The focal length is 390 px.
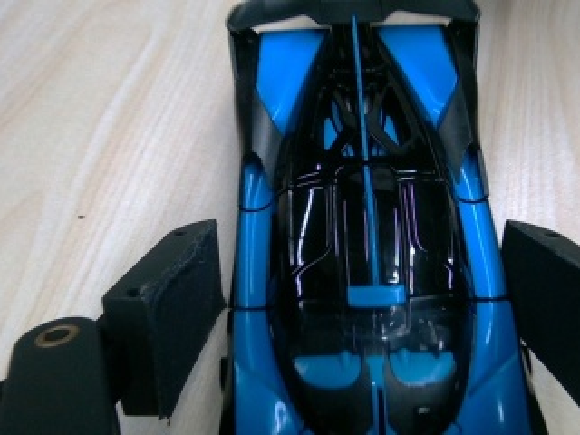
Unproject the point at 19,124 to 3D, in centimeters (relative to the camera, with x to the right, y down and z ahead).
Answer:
(-9.3, -3.2, 14.4)

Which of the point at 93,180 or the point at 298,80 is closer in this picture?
the point at 298,80

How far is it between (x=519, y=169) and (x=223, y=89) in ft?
0.34

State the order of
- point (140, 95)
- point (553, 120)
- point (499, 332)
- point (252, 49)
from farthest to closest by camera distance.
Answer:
1. point (140, 95)
2. point (553, 120)
3. point (252, 49)
4. point (499, 332)

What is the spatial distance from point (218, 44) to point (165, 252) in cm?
10.1

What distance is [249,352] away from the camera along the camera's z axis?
0.08 meters

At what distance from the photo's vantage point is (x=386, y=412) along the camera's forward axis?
2.73 inches

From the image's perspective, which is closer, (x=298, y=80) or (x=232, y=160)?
(x=298, y=80)

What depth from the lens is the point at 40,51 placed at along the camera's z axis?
0.511ft

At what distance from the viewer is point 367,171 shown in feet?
0.27

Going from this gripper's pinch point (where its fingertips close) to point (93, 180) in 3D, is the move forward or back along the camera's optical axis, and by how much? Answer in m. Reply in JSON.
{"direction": "forward", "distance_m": 0.021}

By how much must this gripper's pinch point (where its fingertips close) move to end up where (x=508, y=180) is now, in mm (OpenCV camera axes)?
(49, -19, 6)

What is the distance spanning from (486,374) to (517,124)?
91mm

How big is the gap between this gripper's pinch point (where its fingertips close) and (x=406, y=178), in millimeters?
35

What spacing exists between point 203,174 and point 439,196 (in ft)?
0.25

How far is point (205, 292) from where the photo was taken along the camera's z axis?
82 mm

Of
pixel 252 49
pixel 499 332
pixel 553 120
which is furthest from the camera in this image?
pixel 553 120

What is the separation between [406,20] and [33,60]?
0.453 feet

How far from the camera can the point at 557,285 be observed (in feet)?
0.22

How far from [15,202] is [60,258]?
1.05 inches

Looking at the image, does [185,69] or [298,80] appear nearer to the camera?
[298,80]

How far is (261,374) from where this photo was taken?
0.07m

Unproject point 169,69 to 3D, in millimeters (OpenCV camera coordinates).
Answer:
(-43, -54, 147)

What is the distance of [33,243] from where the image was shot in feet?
0.42

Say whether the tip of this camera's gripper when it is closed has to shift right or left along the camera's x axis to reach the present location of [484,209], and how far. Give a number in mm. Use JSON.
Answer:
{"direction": "right", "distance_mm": 22}

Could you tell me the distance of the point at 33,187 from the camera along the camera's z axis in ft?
0.44

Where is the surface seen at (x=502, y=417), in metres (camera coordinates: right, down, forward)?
(0.038, 0.036, 0.067)
